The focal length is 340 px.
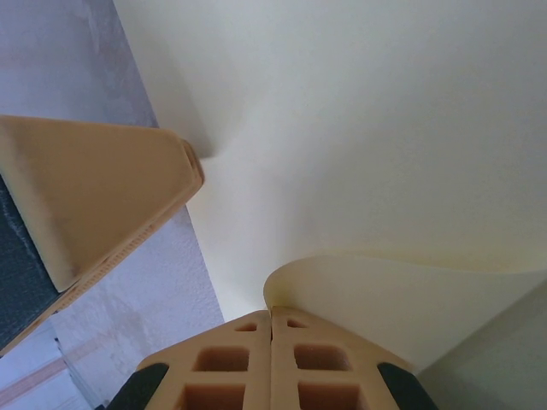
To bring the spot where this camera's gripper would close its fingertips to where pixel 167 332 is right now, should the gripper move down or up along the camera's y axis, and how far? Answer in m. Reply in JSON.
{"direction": "down", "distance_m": 0.031}

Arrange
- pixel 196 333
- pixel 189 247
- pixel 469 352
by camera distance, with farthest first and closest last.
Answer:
1. pixel 196 333
2. pixel 189 247
3. pixel 469 352

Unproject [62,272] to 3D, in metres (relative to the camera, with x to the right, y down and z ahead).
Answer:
(-0.039, 0.013, 0.063)

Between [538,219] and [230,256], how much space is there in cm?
7.7

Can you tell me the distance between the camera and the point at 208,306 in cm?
12.7

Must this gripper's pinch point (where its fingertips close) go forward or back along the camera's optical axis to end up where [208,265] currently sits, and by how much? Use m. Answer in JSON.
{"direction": "forward", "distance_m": 0.022}

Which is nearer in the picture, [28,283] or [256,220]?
[28,283]

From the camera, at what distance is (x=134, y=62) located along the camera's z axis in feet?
0.346

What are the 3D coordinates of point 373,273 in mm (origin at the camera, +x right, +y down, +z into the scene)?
(21, 15, 69)

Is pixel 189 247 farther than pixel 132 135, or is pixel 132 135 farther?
pixel 189 247

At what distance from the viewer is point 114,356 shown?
0.285 m

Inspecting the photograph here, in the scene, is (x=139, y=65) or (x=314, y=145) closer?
(x=314, y=145)

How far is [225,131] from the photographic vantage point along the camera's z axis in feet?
0.283

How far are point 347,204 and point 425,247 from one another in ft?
0.054

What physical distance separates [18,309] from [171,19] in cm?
7.4

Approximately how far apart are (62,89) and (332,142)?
5.84 inches

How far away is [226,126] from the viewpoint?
3.36 inches

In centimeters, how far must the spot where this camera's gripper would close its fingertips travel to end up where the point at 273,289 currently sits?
1.0

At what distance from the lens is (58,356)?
0.604 m

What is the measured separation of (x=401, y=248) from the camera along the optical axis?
0.063 m

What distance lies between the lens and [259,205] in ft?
0.284

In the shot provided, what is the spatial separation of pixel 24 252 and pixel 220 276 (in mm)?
60

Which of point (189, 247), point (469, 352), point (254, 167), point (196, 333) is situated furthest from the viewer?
point (196, 333)

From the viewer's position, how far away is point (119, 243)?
2.73 inches

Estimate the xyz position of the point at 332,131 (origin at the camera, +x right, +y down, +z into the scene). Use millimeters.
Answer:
(12, -14, 65)

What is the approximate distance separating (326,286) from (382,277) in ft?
0.051

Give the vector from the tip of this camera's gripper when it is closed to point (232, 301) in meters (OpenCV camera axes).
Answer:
(-0.014, -0.001, 0.018)
